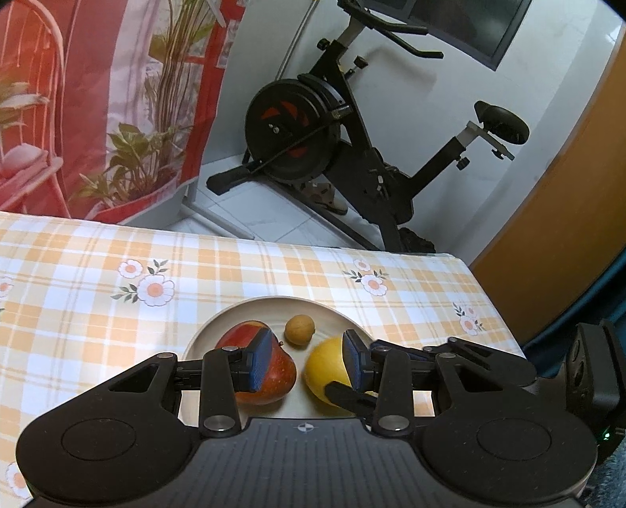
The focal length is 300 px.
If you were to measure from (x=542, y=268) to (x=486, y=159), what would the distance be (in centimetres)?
64.5

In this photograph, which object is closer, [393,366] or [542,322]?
[393,366]

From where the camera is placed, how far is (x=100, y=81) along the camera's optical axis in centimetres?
37.3

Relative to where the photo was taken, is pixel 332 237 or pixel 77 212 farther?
pixel 332 237

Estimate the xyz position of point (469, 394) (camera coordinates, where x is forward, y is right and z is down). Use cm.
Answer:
(6.5, 4.2, 3.7)

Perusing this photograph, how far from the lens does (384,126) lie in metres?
1.248

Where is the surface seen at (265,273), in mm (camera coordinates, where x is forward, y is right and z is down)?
(338, -54, 22)

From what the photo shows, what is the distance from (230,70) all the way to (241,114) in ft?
0.891

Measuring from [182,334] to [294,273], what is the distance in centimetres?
15.6

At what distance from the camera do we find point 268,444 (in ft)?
0.169

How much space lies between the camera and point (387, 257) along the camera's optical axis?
0.461m

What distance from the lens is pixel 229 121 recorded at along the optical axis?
4.186 ft

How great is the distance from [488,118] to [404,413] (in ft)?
3.239

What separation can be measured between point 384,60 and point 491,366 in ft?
4.420

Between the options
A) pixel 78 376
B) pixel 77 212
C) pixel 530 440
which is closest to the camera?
pixel 530 440

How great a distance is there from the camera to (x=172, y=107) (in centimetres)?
61.2

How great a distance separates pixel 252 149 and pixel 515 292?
1219 millimetres

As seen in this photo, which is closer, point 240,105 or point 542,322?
point 542,322

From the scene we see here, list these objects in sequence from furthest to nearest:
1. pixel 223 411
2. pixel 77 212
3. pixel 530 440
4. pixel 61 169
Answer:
pixel 77 212
pixel 61 169
pixel 223 411
pixel 530 440

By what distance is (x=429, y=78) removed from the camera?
3.453ft

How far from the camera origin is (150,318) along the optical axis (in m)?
0.238

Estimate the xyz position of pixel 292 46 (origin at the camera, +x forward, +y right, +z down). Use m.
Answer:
(1.230, -0.094, -1.050)

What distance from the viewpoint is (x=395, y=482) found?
40mm
